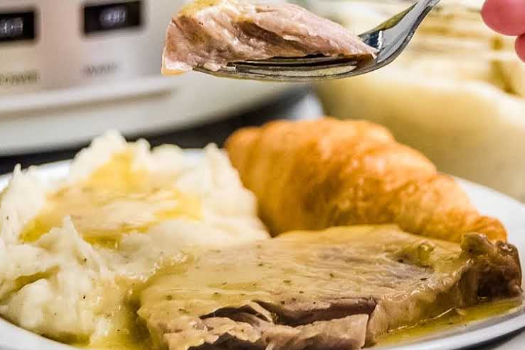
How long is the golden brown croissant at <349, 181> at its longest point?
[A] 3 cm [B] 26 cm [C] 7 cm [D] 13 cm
D
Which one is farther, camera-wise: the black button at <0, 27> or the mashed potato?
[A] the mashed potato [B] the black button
B
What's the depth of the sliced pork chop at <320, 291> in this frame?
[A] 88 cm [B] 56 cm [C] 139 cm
B
